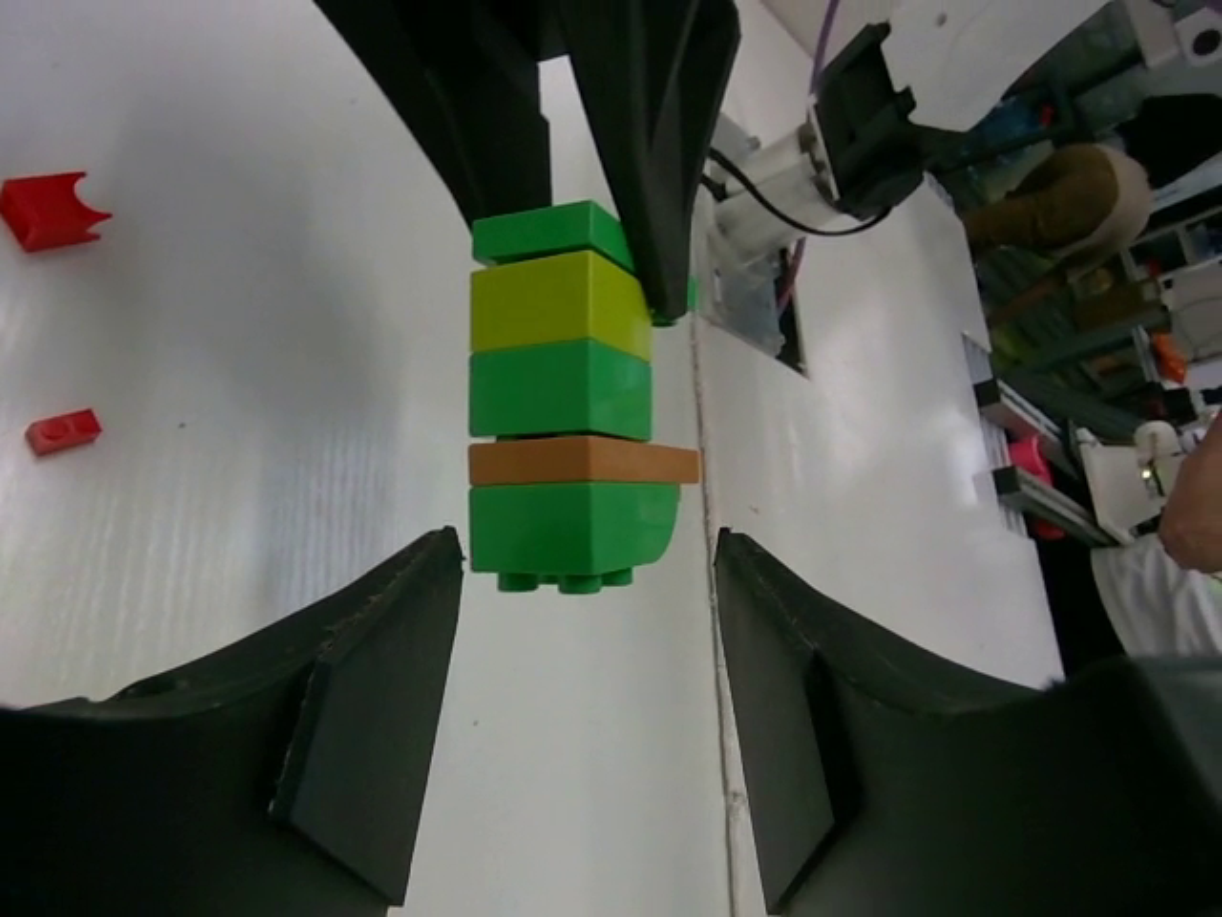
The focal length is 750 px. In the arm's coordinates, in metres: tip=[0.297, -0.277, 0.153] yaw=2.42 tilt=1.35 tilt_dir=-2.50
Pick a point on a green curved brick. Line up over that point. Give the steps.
Green curved brick: pixel (537, 533)
Spot straight below the gripper: (563, 559)
Offset right in the picture ≈ -0.002 m
Offset up in the picture ≈ 0.006 m
Picture right, in the arm's axes = (cos(yaw), sin(yaw)) = (cos(2.42), sin(2.42)) = (-0.751, 0.661)
Picture up, in the arm's axes = (-sin(yaw), cos(yaw)) = (-0.661, -0.751)
Move = offset right × picture right + offset up × picture up = -0.002 × (-0.751, 0.661) + 0.006 × (-0.661, -0.751) = (-0.002, -0.006) m
New position = tip + move = (0.297, -0.277) + (-0.002, -0.006) = (0.295, -0.283) m
Distance to move = √((-0.002)² + (-0.006)²) = 0.006 m
Lined up before moving (within 0.02 m)? 0.006 < 0.02, so yes
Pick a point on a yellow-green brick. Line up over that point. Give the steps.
Yellow-green brick: pixel (562, 297)
Spot straight below the gripper: (563, 559)
Offset right in the picture ≈ -0.011 m
Offset up in the picture ≈ 0.053 m
Picture right, in the arm's axes = (cos(yaw), sin(yaw)) = (cos(2.42), sin(2.42)) = (-0.751, 0.661)
Picture up, in the arm's axes = (-sin(yaw), cos(yaw)) = (-0.661, -0.751)
Move = offset right × picture right + offset up × picture up = -0.011 × (-0.751, 0.661) + 0.053 × (-0.661, -0.751) = (-0.027, -0.047) m
New position = tip + move = (0.297, -0.277) + (-0.027, -0.047) = (0.270, -0.324) m
Distance to move = √((-0.027)² + (-0.047)²) = 0.054 m
Lined up before moving (within 0.02 m)? 0.054 ≥ 0.02, so no
